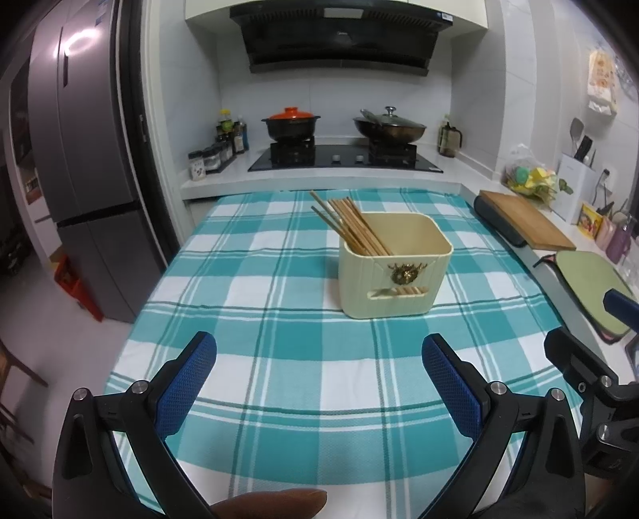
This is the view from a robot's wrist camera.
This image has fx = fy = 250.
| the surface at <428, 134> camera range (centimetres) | 114.6 |
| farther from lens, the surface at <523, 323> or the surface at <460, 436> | surface at <523, 323> |
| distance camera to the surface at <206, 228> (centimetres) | 63.4 |
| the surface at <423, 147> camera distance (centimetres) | 118.2 |
